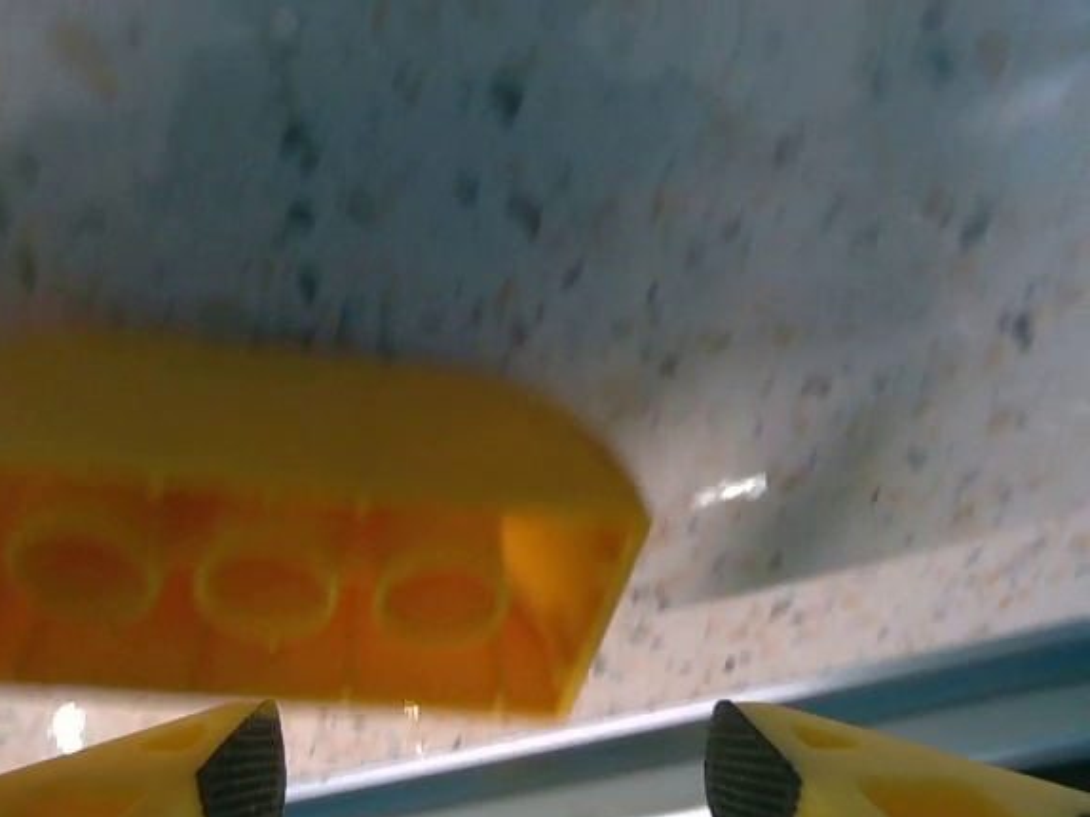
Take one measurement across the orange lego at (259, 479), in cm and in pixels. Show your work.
Physical size ≈ 3.4 cm
Edges: (247, 692), (267, 350)
Apparent size = √((267 - 247)² + (692 - 350)²) = 343 px
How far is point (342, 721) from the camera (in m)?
0.120
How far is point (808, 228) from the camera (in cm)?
7.0
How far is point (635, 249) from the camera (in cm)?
7.1
